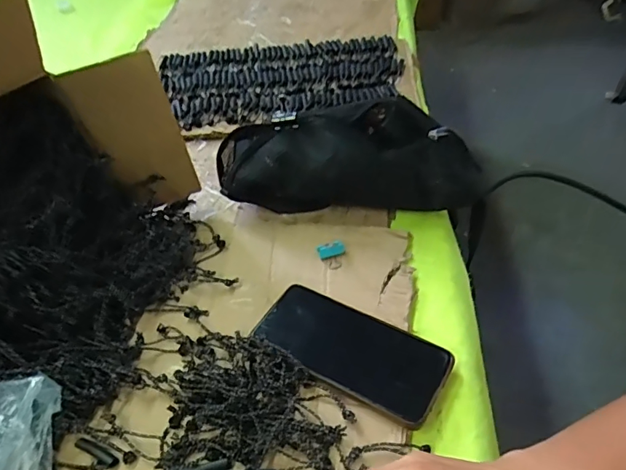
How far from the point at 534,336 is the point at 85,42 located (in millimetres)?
1308

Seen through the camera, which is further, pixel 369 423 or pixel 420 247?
pixel 420 247

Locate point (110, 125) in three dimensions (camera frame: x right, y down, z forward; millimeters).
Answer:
(-196, -105, 476)

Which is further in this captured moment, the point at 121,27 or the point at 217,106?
the point at 121,27

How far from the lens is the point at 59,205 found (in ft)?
1.353

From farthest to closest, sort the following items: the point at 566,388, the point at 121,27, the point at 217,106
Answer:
the point at 566,388, the point at 121,27, the point at 217,106

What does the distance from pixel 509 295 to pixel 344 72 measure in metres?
0.940

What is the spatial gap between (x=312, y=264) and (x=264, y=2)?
2.482 feet

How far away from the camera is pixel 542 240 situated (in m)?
1.595

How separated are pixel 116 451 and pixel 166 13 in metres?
0.942

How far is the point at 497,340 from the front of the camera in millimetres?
1271

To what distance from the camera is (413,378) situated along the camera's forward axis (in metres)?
0.372

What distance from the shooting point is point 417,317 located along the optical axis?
433 mm

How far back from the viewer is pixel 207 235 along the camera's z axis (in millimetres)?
510

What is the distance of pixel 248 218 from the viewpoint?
542 mm

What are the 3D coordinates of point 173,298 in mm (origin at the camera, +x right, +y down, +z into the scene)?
(-134, 62, 452)

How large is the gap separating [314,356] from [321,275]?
0.101 m

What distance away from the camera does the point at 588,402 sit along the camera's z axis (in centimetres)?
113.7

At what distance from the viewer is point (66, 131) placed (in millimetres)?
450

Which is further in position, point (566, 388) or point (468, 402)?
point (566, 388)

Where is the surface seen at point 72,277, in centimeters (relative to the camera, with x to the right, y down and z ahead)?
(-20.7, 3.8, 40.8)

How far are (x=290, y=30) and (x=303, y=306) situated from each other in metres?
0.651

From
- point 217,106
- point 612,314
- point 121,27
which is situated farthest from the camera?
point 612,314
